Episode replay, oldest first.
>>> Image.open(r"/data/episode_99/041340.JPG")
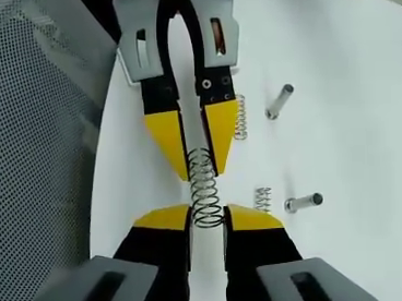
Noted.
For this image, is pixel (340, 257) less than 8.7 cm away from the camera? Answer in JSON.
{"result": false}
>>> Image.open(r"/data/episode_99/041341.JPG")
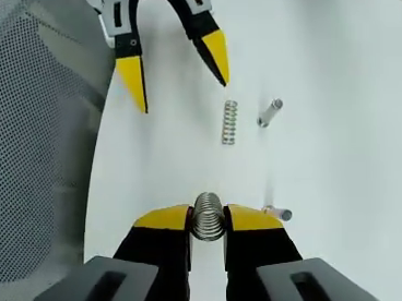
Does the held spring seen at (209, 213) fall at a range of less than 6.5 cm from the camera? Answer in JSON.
{"result": false}
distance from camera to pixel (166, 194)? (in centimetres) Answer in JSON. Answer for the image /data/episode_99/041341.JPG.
{"result_cm": 25.8}
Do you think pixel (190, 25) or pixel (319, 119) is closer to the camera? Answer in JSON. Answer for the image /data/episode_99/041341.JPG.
{"result": "pixel (190, 25)"}
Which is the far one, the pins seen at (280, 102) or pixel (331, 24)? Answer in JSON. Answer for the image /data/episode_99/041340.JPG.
{"result": "pixel (331, 24)"}
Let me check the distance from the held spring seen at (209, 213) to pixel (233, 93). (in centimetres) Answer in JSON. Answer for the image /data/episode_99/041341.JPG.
{"result_cm": 20.3}
